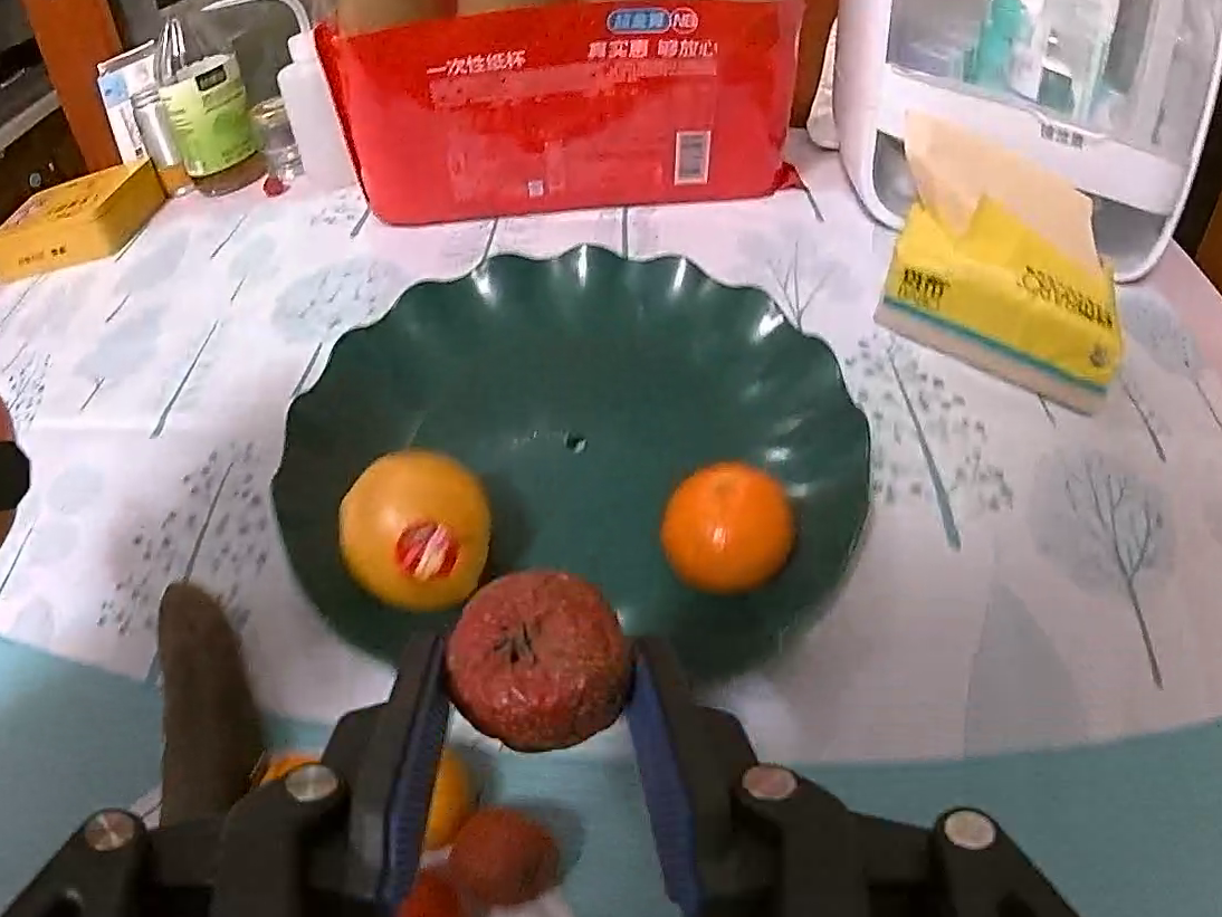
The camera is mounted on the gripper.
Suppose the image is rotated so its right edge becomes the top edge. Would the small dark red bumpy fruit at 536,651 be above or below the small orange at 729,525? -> below
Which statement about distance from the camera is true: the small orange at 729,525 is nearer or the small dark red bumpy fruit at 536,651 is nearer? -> the small dark red bumpy fruit is nearer
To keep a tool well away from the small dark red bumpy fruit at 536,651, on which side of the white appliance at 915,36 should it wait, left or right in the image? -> right
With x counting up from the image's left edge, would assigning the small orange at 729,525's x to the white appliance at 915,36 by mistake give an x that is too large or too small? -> too small
